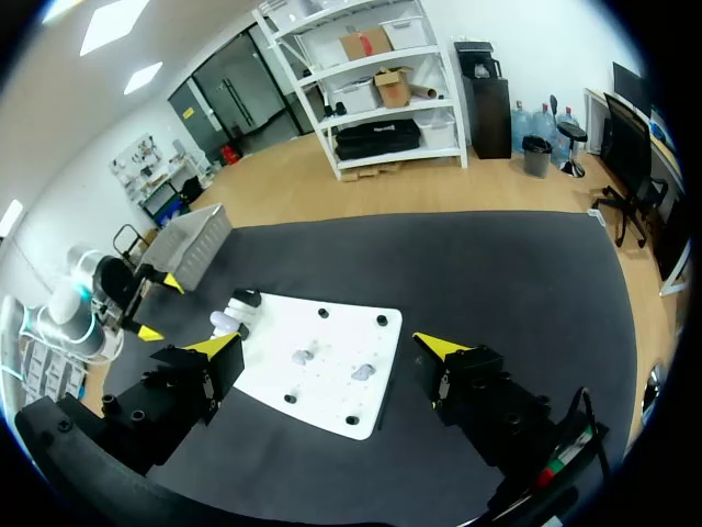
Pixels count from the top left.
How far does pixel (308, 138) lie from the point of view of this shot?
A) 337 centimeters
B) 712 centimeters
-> A
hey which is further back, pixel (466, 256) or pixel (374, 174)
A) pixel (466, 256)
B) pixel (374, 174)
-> B
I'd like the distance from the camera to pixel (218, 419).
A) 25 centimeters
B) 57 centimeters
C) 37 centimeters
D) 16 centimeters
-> A
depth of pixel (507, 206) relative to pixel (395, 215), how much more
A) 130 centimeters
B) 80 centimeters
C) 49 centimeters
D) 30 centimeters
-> B
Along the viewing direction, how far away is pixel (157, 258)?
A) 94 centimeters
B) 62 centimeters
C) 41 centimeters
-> B
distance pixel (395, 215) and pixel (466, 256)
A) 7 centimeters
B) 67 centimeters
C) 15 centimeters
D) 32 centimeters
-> C
